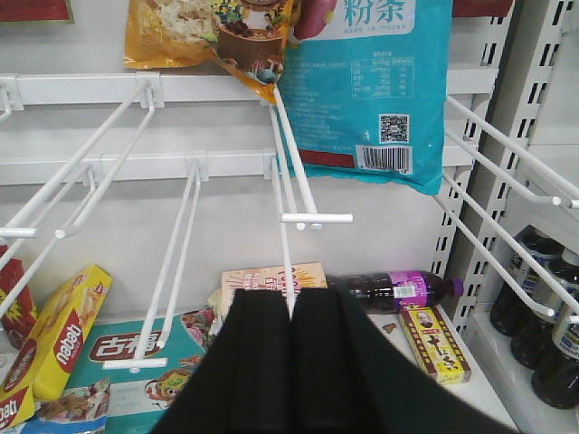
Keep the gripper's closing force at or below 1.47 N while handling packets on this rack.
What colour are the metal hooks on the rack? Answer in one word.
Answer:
White
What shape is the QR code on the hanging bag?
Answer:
Square
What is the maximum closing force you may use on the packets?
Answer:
I may use a closing force of at most 1.47 N.
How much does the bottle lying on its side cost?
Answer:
I can't tell the bottle's price from this photo.
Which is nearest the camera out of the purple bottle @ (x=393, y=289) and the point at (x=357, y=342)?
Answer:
the point at (x=357, y=342)
